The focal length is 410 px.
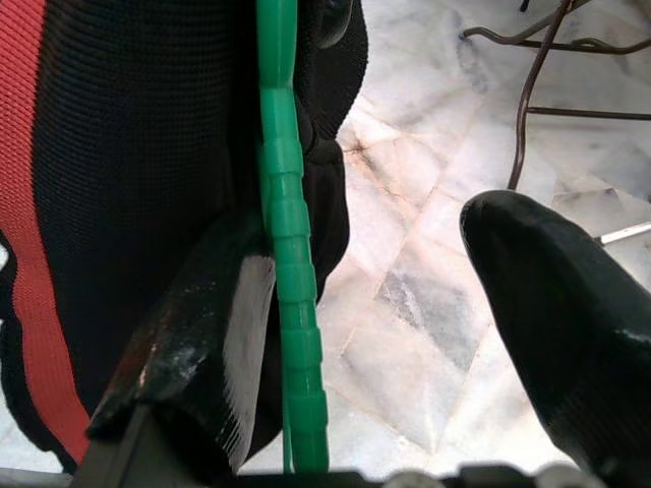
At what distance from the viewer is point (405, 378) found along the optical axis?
81.5 centimetres

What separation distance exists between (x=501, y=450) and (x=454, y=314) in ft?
0.896

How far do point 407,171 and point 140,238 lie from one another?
0.991m

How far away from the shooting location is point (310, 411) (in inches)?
2.70

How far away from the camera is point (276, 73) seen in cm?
7.1

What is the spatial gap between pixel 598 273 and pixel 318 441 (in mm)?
52

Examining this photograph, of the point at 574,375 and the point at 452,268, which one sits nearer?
the point at 574,375

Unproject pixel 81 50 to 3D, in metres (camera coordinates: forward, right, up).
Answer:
(0.070, -0.042, 0.032)

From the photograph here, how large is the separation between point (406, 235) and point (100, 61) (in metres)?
0.915

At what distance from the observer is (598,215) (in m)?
1.071

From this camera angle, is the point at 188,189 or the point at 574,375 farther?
the point at 188,189

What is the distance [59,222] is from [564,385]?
0.337 ft

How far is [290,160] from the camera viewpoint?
0.244ft

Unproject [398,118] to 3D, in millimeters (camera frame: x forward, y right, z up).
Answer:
(1098, 198, 322)

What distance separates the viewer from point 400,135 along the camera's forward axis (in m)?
1.074

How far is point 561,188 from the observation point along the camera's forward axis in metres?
1.091

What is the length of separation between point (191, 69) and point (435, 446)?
850 millimetres

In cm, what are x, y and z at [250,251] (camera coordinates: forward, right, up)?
(7.8, -1.4, -0.3)

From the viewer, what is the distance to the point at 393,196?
0.992 meters

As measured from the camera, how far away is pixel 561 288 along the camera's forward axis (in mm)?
65

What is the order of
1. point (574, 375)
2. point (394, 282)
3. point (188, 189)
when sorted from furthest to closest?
point (394, 282), point (188, 189), point (574, 375)

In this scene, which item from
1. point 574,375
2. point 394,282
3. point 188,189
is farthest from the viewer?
point 394,282
